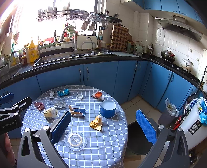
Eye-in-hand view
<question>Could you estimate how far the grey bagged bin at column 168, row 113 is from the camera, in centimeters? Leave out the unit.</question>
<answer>77</answer>
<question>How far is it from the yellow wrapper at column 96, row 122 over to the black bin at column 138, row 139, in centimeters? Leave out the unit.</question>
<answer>42</answer>
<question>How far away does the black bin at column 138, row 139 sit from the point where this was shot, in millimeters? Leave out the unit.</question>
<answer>477</answer>
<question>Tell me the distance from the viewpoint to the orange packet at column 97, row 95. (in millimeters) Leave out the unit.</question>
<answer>449</answer>
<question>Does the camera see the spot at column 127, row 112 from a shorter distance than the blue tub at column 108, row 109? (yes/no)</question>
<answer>no</answer>
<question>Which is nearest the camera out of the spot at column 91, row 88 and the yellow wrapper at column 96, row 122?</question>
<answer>yellow wrapper at column 96, row 122</answer>
